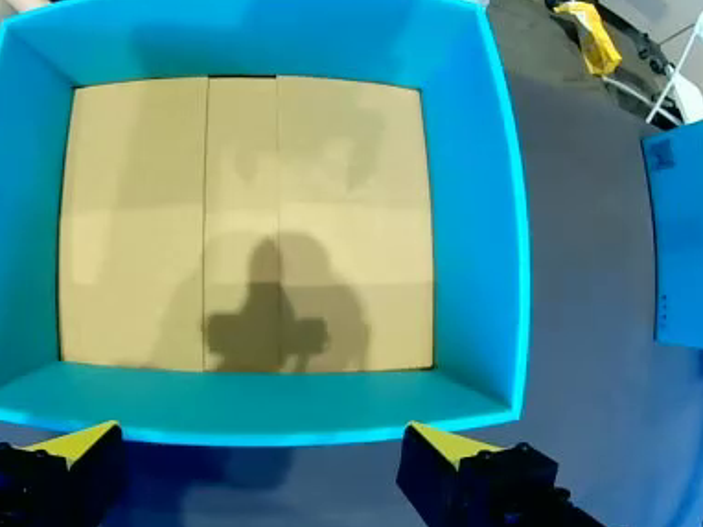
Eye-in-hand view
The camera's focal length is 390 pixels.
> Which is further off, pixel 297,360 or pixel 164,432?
Pixel 297,360.
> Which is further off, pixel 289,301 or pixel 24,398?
Pixel 289,301.
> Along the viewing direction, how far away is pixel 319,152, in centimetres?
Approximately 34.6 centimetres.
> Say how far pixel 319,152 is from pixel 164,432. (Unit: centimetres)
Approximately 26.6 centimetres.
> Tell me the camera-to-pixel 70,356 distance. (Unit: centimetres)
Approximately 28.4 centimetres.
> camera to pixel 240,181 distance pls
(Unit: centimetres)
Approximately 33.0 centimetres.
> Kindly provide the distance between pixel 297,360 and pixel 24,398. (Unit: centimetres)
Approximately 22.6 centimetres.
